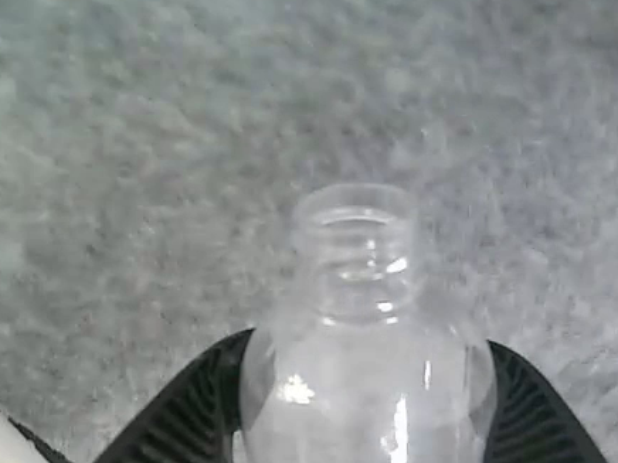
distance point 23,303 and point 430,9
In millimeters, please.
171
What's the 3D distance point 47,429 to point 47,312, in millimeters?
49
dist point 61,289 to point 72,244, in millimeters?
18
